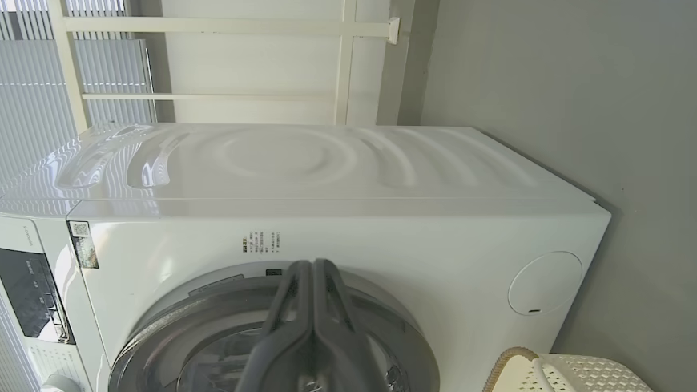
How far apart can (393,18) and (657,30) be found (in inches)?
28.83

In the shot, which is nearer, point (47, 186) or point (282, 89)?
point (47, 186)

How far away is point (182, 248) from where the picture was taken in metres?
0.41

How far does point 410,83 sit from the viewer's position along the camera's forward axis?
1.11m

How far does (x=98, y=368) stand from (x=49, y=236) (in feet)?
0.62

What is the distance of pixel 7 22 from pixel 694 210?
1.47 m

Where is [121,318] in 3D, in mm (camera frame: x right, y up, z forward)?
(-266, -144, 427)

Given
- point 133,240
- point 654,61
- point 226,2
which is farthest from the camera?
point 226,2

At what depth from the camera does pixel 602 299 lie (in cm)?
56.3

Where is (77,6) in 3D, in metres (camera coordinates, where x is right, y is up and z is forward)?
(-0.712, 0.501, 0.953)

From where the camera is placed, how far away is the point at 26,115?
3.434 ft

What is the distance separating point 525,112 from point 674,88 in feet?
0.85

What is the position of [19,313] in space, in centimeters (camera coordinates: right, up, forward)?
(-39.3, -14.2, 41.7)

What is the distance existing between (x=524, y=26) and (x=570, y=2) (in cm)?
10.9

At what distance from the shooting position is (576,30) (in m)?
0.60

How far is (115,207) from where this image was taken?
15.95 inches

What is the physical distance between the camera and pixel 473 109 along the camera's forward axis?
886 millimetres

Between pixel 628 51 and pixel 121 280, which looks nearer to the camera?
pixel 121 280

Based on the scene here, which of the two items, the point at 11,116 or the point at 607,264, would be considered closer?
the point at 607,264

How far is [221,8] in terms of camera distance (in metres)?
1.03

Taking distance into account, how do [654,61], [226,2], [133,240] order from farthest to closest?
1. [226,2]
2. [654,61]
3. [133,240]

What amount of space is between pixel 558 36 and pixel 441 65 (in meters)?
0.41

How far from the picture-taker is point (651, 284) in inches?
19.46
